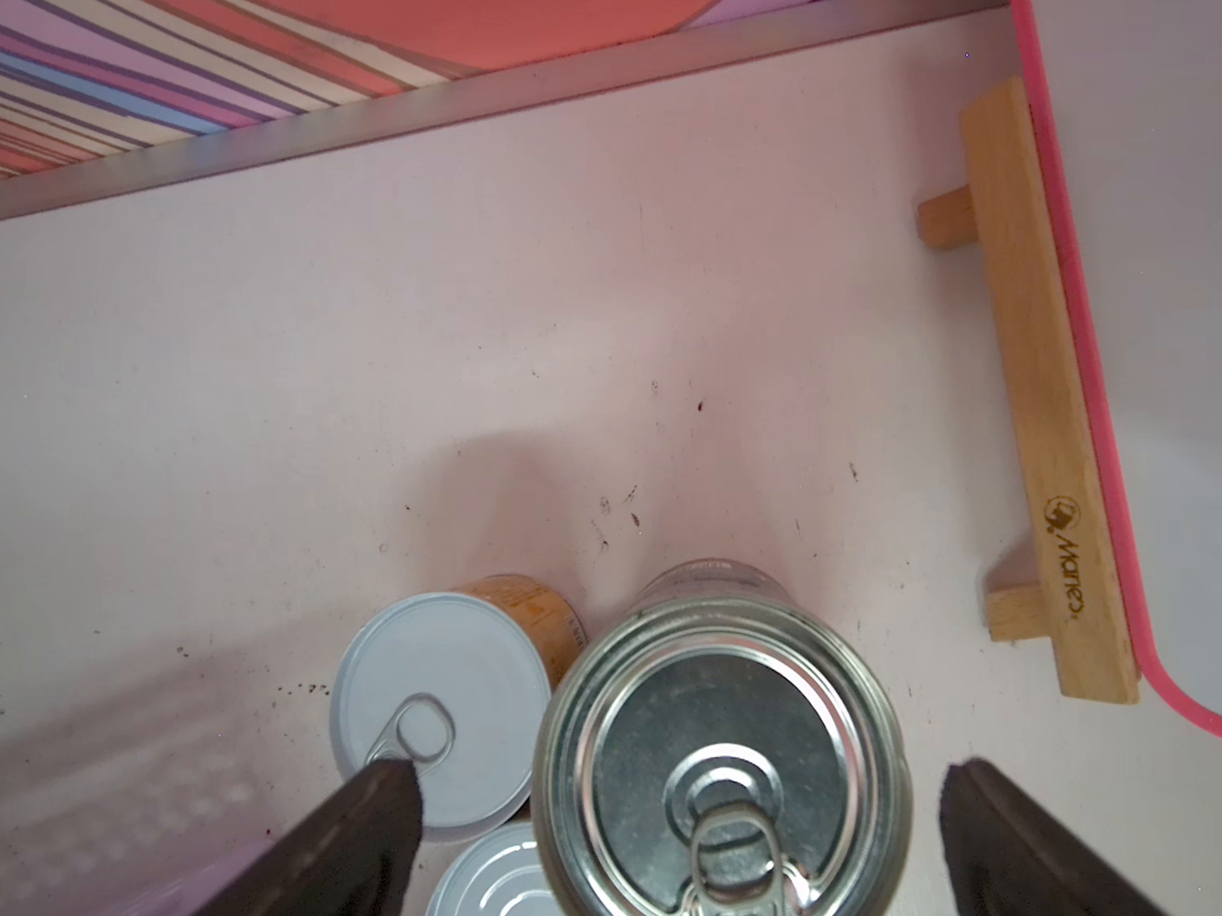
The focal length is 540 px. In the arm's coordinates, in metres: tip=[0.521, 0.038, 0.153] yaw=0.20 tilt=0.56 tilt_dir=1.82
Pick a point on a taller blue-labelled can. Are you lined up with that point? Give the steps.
Taller blue-labelled can: pixel (721, 782)
Going straight down, the gripper lands at: (697, 730)
Offset right in the image ~ 0.006 m
Offset up in the image ~ -0.011 m
Image right, in the arm's axes = (cos(yaw), sin(yaw)) = (cos(0.20), sin(0.20)) = (0.980, 0.199)
Image up, in the arm's axes = (-sin(yaw), cos(yaw)) = (-0.199, 0.980)
Move = offset right * image right + offset up * image up = 0.006 * (0.980, 0.199) + (-0.011) * (-0.199, 0.980) = (0.008, -0.010) m
Goal = tip + move = (0.521, 0.038) + (0.008, -0.010) = (0.529, 0.028) m
Length of the move = sqrt(0.008**2 + (-0.010)**2) = 0.013 m
Lined up (within 0.02 m)? 0.013 < 0.02, so yes
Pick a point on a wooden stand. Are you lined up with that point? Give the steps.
Wooden stand: pixel (1039, 419)
Going straight down, the gripper lands at: (697, 730)
Offset right in the image ~ 0.111 m
Offset up in the image ~ 0.078 m
Image right, in the arm's axes = (cos(yaw), sin(yaw)) = (cos(0.20), sin(0.20)) = (0.980, 0.199)
Image up, in the arm's axes = (-sin(yaw), cos(yaw)) = (-0.199, 0.980)
Move = offset right * image right + offset up * image up = 0.111 * (0.980, 0.199) + 0.078 * (-0.199, 0.980) = (0.093, 0.099) m
Goal = tip + move = (0.521, 0.038) + (0.093, 0.099) = (0.614, 0.137) m
Length of the move = sqrt(0.093**2 + 0.099**2) = 0.136 m
Lined up (within 0.02 m)? 0.136 >= 0.02, so no
